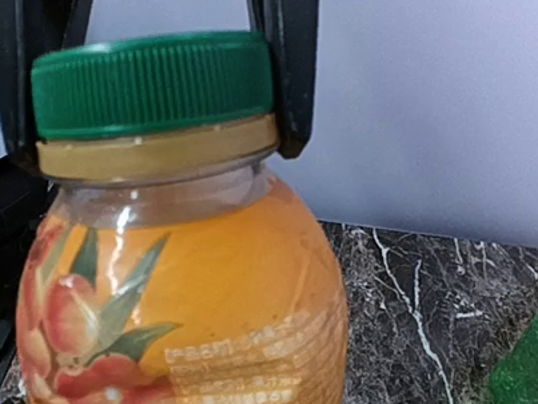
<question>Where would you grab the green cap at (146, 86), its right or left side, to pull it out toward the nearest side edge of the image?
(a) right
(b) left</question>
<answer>(b)</answer>
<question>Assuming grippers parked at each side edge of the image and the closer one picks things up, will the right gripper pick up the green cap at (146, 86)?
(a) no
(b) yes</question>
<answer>(a)</answer>
